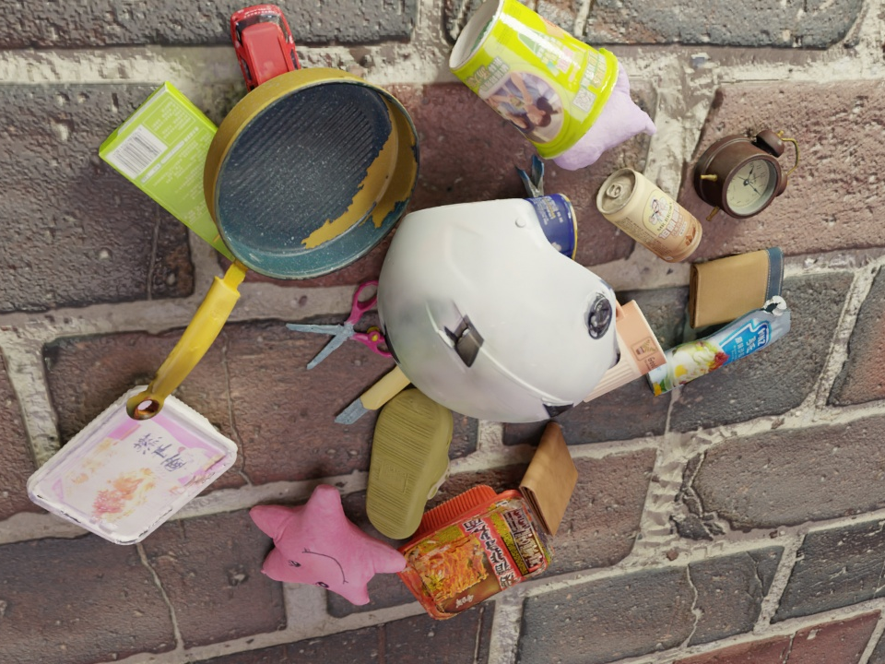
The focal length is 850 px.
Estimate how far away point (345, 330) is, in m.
0.890
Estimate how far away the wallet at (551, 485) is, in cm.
107.3
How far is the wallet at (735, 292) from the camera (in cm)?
102.6
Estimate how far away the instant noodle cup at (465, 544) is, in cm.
109.4
